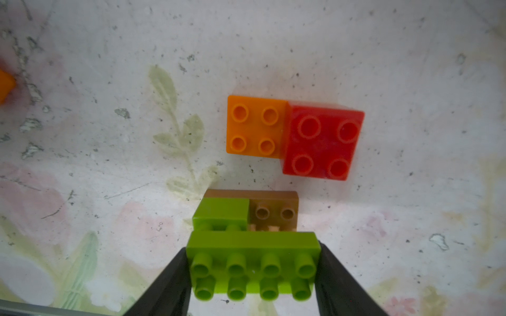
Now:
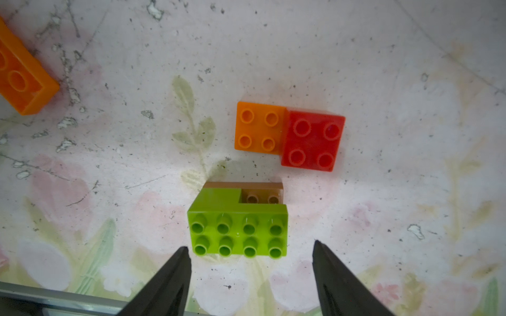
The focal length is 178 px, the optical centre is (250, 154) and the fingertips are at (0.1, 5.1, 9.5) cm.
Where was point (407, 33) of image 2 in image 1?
[442, 2]
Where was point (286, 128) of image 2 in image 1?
[289, 127]
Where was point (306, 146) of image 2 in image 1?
[314, 150]
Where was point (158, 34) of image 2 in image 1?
[128, 14]
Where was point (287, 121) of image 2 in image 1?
[289, 118]
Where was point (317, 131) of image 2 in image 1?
[329, 131]
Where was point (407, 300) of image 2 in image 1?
[425, 314]
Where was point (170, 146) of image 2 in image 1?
[152, 149]
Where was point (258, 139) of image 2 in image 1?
[254, 140]
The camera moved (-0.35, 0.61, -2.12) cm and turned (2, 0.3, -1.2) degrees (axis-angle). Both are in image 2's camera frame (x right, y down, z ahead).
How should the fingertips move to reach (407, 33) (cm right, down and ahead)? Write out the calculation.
Same point in image 1: (442, 2)
Lens distortion: small
With the camera's turn undone = (442, 2) rotated by (-2, -0.3, 1.2) degrees = (438, 17)
Shift in x = 438 - 407 = 31 px
Pixels from centre = 438 - 250 = 188 px
Depth = (focal length × move right - pixels from centre × move ahead) / shift = (178 × (-0.35) - 188 × (-2.12)) / 31 = (-62.3 - (-398.56)) / 31 = 336.26 / 31 = 10.8 cm
Right of the camera ≈ 9.6 cm
Down from the camera ≈ -6.9 cm
From the fingertips = (right, down, depth) - fingertips = (9.6, -6.9, 10.8) - (0.1, 5.1, 9.5) = (9.5, -12.0, 1.3) cm
Between the fingers? no
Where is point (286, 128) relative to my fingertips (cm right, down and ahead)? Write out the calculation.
Same point in image 1: (289, 127)
Lens distortion: small
With the camera's turn undone = (289, 127) rotated by (-2, -0.3, 1.2) degrees = (288, 134)
Shift in y = 134 - 128 = 6 px, too small to triangulate
Depth ≈ 10.2 cm
Right of the camera = (x - centre x) × depth / focal length = (286 - 250) × 10.2 / 178 = 2.1 cm
Down from the camera = (y - centre y) × depth / focal length = (128 - 154) × 10.2 / 178 = -1.5 cm
From the fingertips = (right, down, depth) - fingertips = (2.1, -1.5, 10.2) - (0.1, 5.1, 9.5) = (2.0, -6.6, 0.7) cm
Between the fingers? no
